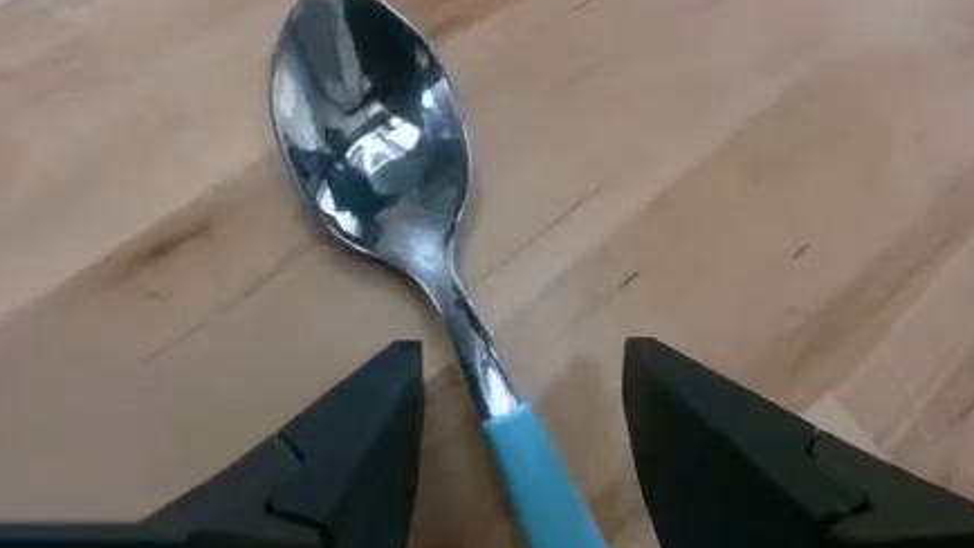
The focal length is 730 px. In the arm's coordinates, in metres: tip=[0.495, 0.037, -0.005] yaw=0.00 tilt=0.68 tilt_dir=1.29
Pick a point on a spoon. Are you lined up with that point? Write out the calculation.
Spoon: at (414, 266)
Going straight down, the gripper lands at: (532, 375)
Error right in the image ≈ -0.019 m
Error up in the image ≈ 0.014 m
Image right, in the arm's axes = (cos(yaw), sin(yaw)) = (cos(0.00), sin(0.00)) = (1.000, 0.000)
Image up, in the arm's axes = (-sin(yaw), cos(yaw)) = (0.000, 1.000)
Move = error right × image right + error up × image up = -0.019 × (1.000, 0.000) + 0.014 × (0.000, 1.000) = (-0.019, 0.014) m
Goal = tip + move = (0.495, 0.037) + (-0.019, 0.014) = (0.476, 0.051) m
Length of the move = √((-0.019)² + 0.014²) = 0.024 m
Lined up (within 0.02 m)? 0.024 ≥ 0.02, so no
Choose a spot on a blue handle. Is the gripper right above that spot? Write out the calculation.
Blue handle: at (555, 535)
Going straight down, the gripper lands at: (532, 375)
Error right in the image ≈ -0.001 m
Error up in the image ≈ -0.022 m
Image right, in the arm's axes = (cos(yaw), sin(yaw)) = (cos(0.00), sin(0.00)) = (1.000, 0.000)
Image up, in the arm's axes = (-sin(yaw), cos(yaw)) = (0.000, 1.000)
Move = error right × image right + error up × image up = -0.001 × (1.000, 0.000) + (-0.022) × (0.000, 1.000) = (-0.001, -0.022) m
Goal = tip + move = (0.495, 0.037) + (-0.001, -0.022) = (0.494, 0.015) m
Length of the move = √((-0.001)² + (-0.022)²) = 0.022 m
Lined up (within 0.02 m)? 0.022 ≥ 0.02, so no
